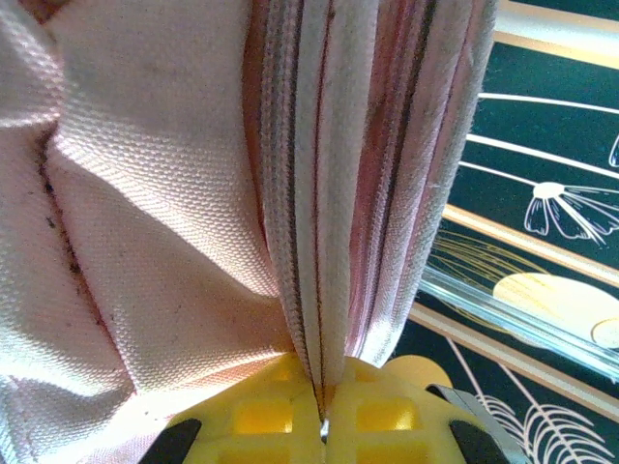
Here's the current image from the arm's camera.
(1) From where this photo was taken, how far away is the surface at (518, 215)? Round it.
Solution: About 0.60 meters from the camera.
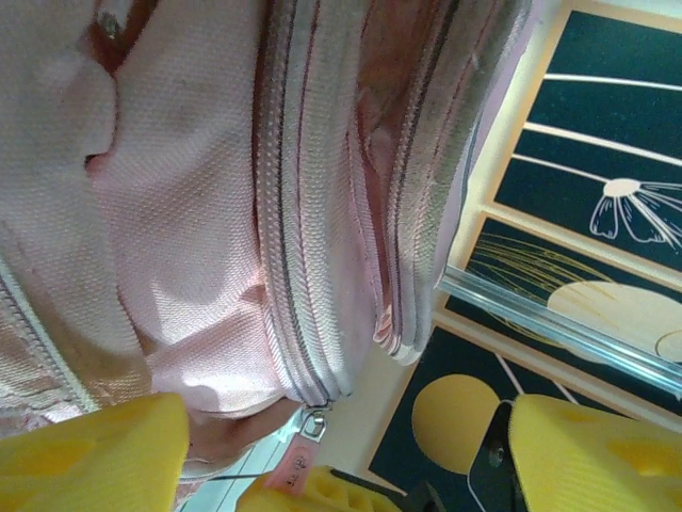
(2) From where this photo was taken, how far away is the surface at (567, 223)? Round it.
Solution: About 0.61 meters from the camera.
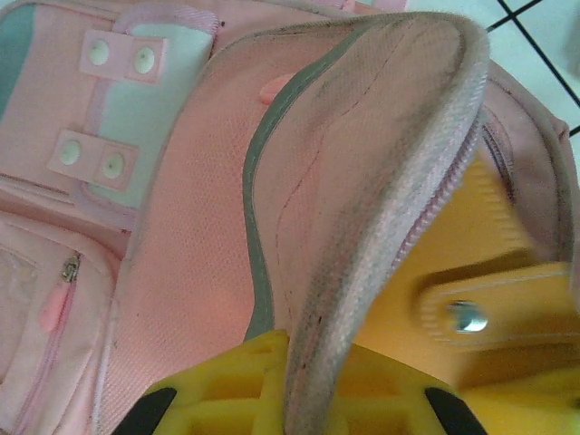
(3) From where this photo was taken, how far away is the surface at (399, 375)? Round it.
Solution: About 0.07 meters from the camera.
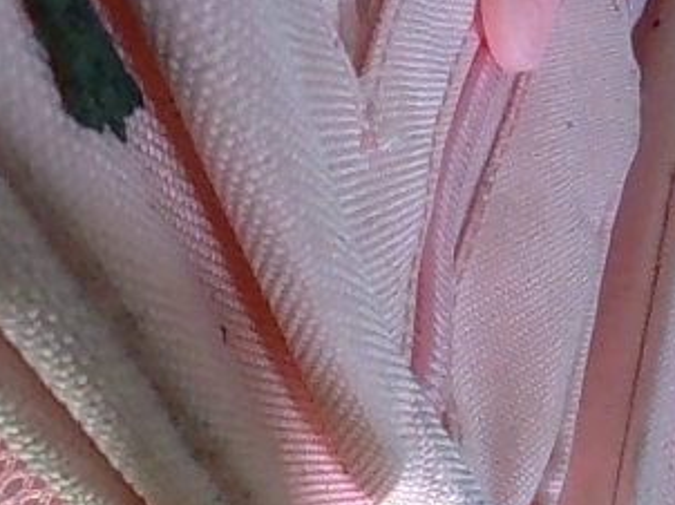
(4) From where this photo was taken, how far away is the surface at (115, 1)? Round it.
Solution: About 0.07 meters from the camera.
